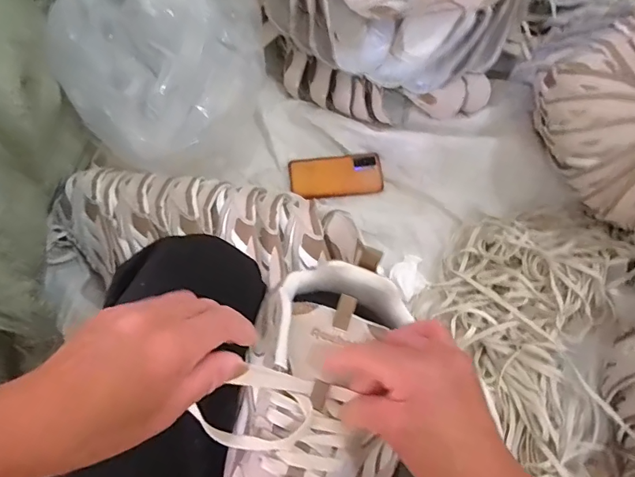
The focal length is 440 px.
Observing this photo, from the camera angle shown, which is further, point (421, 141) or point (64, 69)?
point (421, 141)

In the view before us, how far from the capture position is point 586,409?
0.630m

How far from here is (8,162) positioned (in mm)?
471

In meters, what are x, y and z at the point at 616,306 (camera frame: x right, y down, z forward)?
(0.453, 0.103, 0.660)

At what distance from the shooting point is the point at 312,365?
299 millimetres

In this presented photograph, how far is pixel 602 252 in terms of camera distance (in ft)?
2.176

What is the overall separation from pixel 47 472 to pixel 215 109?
547 mm

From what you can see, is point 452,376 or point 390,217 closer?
point 452,376

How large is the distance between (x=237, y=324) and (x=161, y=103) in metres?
0.413

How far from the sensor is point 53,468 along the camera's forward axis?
0.642ft

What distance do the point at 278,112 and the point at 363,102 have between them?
156 mm

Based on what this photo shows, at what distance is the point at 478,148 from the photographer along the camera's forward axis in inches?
29.64

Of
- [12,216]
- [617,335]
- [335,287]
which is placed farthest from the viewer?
[617,335]

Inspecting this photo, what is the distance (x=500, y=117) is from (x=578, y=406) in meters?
0.483

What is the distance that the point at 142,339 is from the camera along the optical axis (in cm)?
21.4

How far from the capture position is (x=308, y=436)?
28.4 centimetres

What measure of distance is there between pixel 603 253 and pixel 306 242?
0.452 m

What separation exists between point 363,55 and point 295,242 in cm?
34.8

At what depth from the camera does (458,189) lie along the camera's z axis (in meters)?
0.777

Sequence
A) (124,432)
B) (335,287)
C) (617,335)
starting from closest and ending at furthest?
(124,432), (335,287), (617,335)

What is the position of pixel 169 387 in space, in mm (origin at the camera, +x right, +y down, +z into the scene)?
(-72, 73, 216)

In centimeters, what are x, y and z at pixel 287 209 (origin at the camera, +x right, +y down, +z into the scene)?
(-4.2, -4.2, 63.0)
